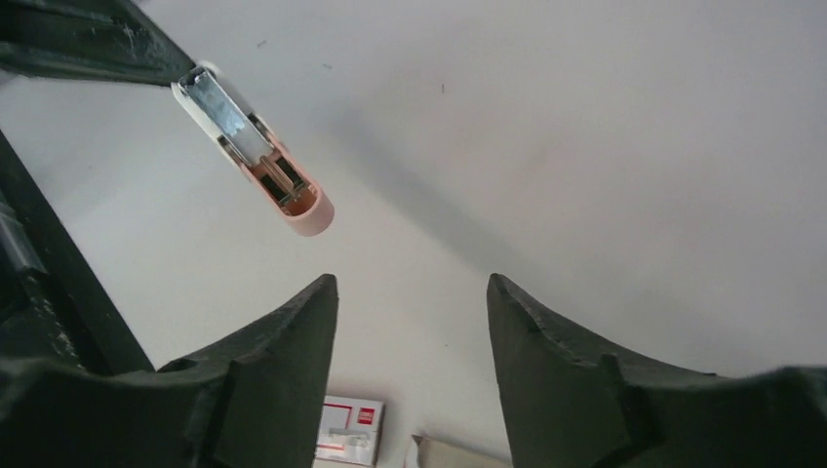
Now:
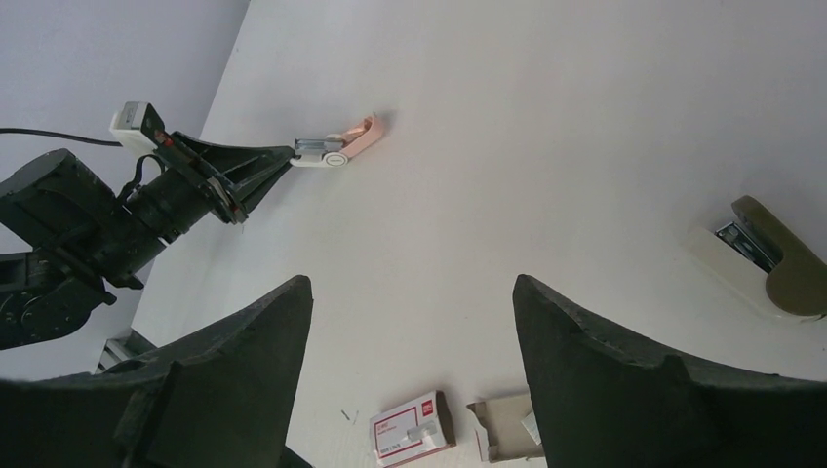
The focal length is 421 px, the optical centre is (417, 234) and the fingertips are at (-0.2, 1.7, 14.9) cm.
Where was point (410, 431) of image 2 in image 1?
[334, 430]
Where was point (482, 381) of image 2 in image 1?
[429, 415]
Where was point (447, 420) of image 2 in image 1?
[379, 439]
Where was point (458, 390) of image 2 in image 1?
[402, 414]
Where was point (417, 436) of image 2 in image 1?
[341, 440]
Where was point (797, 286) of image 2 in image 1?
out of view
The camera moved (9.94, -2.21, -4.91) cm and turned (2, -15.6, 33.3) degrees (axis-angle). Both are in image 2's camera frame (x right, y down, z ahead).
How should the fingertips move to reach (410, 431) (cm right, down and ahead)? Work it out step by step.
In image 1: (334, 430)
Lens distortion: small
With the camera's turn undone = (334, 430) rotated by (-2, 15.6, -33.3) degrees = (573, 433)
Disparity in x = 573 − 410 = 163 px
Pixels from centre = 573 − 417 = 156 px
Depth = (focal length × move right − pixels from centre × move ahead) / disparity = (421 × 9.94 − 156 × (-4.91)) / 163 = (4184.74 − (-765.96)) / 163 = 4950.7 / 163 = 30.4 cm
Right of the camera = (x − centre x) × depth / focal length = (410 − 417) × 30.4 / 421 = -0.5 cm
Down from the camera = (y − centre y) × depth / focal length = (431 − 234) × 30.4 / 421 = 14.2 cm
Offset = (right, down, depth) − fingertips = (-0.5, 14.2, 30.4) − (-0.2, 1.7, 14.9) = (-0.3, 12.5, 15.5) cm
If I closed now, would that point be between the fingertips? no
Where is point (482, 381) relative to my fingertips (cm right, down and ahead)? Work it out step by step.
In image 1: (429, 415)
Lens distortion: small
With the camera's turn undone = (429, 415) rotated by (-2, 15.6, -33.3) degrees = (657, 373)
Disparity in x = 657 − 482 = 175 px
Pixels from centre = 657 − 417 = 240 px
Depth = (focal length × move right − pixels from centre × move ahead) / disparity = (421 × 9.94 − 240 × (-4.91)) / 175 = (4184.74 − (-1178.4)) / 175 = 5363.14 / 175 = 30.6 cm
Right of the camera = (x − centre x) × depth / focal length = (482 − 417) × 30.6 / 421 = 4.7 cm
Down from the camera = (y − centre y) × depth / focal length = (381 − 234) × 30.6 / 421 = 10.7 cm
Offset = (right, down, depth) − fingertips = (4.7, 10.7, 30.6) − (-0.2, 1.7, 14.9) = (4.9, 9.0, 15.7) cm
If I closed now, would that point be between the fingertips? no
